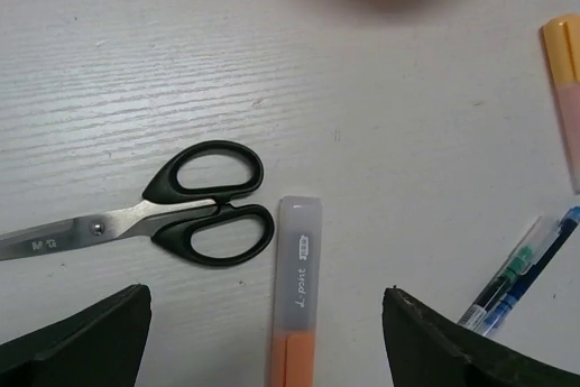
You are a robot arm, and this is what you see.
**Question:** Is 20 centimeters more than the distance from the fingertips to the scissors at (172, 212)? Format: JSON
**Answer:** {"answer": true}

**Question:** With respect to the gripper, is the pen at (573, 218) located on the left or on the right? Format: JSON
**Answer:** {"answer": "right"}

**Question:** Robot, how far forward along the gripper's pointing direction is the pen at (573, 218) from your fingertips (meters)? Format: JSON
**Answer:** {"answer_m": 0.129}

